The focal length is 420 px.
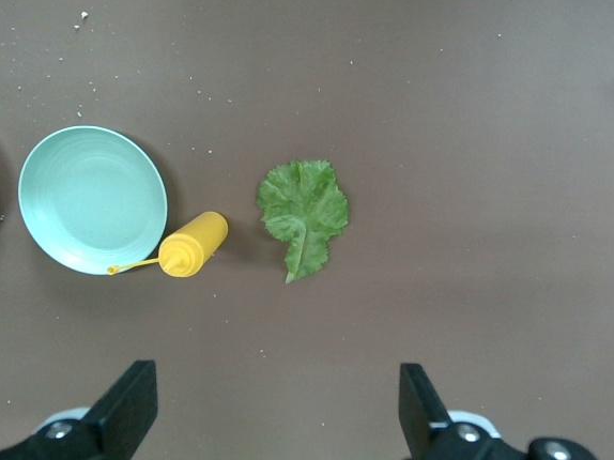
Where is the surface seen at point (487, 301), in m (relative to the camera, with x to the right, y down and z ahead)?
(0.253, 0.100, 0.580)

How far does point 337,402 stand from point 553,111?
50.1 centimetres

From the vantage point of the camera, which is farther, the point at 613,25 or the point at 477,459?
the point at 613,25

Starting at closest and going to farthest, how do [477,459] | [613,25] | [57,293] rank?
[477,459], [613,25], [57,293]

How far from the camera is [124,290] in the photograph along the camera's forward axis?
593 millimetres

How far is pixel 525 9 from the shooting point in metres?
0.495

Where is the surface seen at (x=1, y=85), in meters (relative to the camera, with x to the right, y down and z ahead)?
(-0.399, -0.189, 0.534)

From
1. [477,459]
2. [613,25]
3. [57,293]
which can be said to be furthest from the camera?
[57,293]

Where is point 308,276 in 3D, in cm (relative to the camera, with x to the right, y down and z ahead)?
(0.2, 6.5, 58.0)

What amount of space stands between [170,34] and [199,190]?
200 millimetres

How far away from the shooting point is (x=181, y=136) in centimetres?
54.2

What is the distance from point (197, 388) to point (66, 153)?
38.1 centimetres

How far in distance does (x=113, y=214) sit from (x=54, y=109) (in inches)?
6.14

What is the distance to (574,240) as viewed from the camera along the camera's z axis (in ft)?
1.826

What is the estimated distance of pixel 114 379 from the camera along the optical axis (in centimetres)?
62.5

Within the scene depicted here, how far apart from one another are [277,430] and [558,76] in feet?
2.067

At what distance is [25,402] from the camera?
0.639m

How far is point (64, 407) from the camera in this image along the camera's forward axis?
2.097 ft

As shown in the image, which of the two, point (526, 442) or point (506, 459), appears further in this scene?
point (526, 442)

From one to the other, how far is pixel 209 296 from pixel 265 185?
18.1 centimetres

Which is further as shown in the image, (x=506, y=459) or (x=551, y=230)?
(x=551, y=230)

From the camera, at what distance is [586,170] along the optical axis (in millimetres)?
535

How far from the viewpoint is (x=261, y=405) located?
2.059ft
